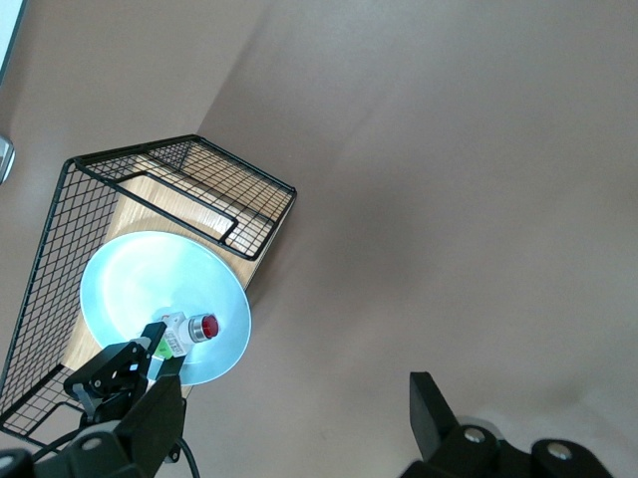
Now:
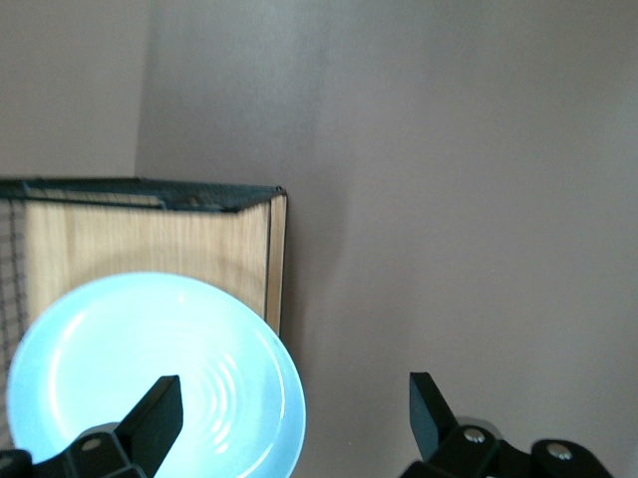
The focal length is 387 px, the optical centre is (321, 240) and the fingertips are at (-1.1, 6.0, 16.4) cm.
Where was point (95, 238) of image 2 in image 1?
[166, 201]
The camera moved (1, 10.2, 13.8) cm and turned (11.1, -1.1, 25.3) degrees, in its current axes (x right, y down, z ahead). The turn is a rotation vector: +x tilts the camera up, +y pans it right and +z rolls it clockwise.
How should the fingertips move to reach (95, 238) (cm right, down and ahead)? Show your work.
Match in image 1: (166, 201)
Lens distortion: small
With the camera's turn undone = (166, 201) rotated by (-11.1, 1.1, -25.3) degrees = (187, 343)
Shift in y = 343 - 238 = 105 px
Pixels from centre = 343 - 240 = 103 px
Depth = (focal length * move down - pixels from centre * move ahead) / shift = (387 * 10.2 - 103 * 13.8) / 105 = (3947.4 - 1421.4) / 105 = 2526 / 105 = 24.1 cm
Right of the camera = (x - centre x) * depth / focal length = (95 - 321) * 24.1 / 387 = -14.1 cm
Down from the camera = (y - centre y) * depth / focal length = (238 - 240) * 24.1 / 387 = -0.1 cm
Offset = (right, down, depth) - fingertips = (-14.1, -0.1, 24.1) - (-1.1, 6.0, 16.4) = (-13.0, -6.1, 7.7) cm
Between the fingers? no
